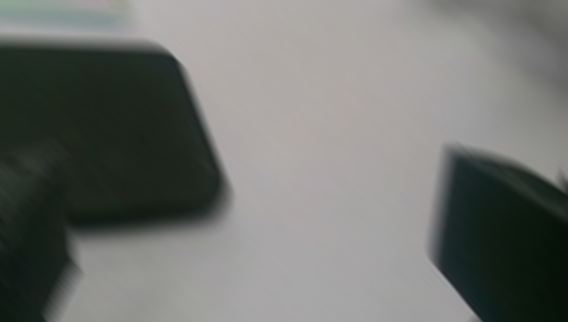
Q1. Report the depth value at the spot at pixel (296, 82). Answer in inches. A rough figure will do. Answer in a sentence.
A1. The range from the camera to the spot at pixel (296, 82) is 10 inches.

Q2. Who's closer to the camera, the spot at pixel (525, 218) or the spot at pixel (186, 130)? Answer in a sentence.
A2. Out of the spot at pixel (525, 218) and the spot at pixel (186, 130), closest to the camera is the spot at pixel (525, 218).

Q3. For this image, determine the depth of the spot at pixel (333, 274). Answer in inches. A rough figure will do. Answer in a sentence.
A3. Seen from the camera, the spot at pixel (333, 274) lies at a depth of 8 inches.

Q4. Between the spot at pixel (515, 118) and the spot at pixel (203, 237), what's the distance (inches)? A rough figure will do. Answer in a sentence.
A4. Going straight from the spot at pixel (515, 118) to the spot at pixel (203, 237) covers 9 inches.

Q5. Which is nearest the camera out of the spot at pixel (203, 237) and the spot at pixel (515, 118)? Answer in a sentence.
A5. When the spot at pixel (203, 237) and the spot at pixel (515, 118) are compared by distance to the camera, the closer is the spot at pixel (203, 237).

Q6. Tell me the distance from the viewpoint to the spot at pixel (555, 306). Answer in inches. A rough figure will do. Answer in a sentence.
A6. The depth of the spot at pixel (555, 306) is 3 inches.

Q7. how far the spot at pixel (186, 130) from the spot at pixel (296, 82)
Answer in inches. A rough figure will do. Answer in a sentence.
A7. Going straight from the spot at pixel (186, 130) to the spot at pixel (296, 82) covers 3 inches.

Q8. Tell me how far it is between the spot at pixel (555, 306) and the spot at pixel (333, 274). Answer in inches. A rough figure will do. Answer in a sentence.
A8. distance from the spot at pixel (555, 306) to the spot at pixel (333, 274) is roughly 5 inches

